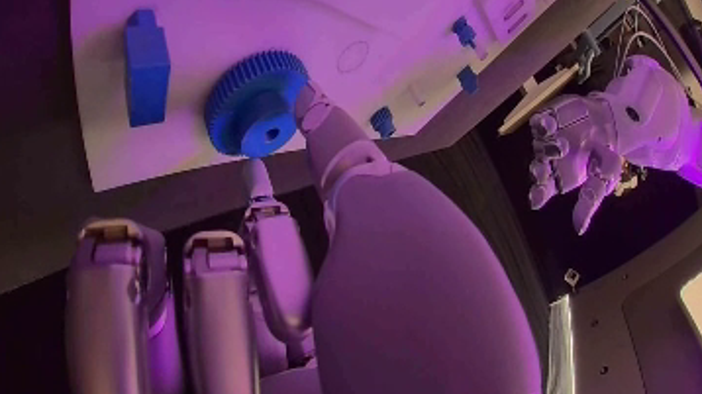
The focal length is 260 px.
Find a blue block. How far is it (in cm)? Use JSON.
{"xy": [146, 65], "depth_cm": 5.8}
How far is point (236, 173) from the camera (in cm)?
20.0
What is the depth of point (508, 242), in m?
1.796
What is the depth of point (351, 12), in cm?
10.4
